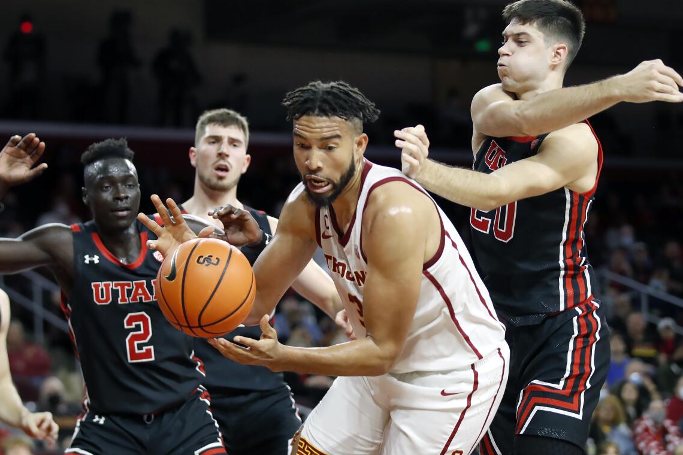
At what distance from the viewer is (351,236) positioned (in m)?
3.75

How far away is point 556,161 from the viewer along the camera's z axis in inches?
162

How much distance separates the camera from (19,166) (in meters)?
4.75

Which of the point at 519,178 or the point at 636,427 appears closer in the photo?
the point at 519,178

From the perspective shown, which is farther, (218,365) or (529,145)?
(218,365)

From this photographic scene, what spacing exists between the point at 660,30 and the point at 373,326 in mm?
22298

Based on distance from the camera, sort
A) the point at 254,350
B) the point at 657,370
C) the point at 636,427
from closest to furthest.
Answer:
the point at 254,350
the point at 636,427
the point at 657,370

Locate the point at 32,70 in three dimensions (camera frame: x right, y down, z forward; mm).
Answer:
(-5678, -2875, 17249)

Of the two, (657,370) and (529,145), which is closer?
(529,145)

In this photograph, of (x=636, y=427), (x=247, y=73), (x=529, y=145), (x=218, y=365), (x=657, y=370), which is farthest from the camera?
(x=247, y=73)

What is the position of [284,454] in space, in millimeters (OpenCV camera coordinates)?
(-331, 1325, 5502)

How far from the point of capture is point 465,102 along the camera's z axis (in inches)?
892

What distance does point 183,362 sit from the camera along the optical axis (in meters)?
4.93

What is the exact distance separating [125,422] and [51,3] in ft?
53.5

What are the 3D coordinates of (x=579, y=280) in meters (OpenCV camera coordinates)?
(1.10, 0.25, 4.37)

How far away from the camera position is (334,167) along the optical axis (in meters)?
3.63

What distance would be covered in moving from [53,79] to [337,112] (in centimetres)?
1616

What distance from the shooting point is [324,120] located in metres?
3.61

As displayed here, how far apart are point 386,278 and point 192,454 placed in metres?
1.80

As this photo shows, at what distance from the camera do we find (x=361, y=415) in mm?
3999

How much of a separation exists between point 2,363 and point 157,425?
5.38ft

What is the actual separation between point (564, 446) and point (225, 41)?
1794 centimetres

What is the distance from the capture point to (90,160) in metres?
5.04
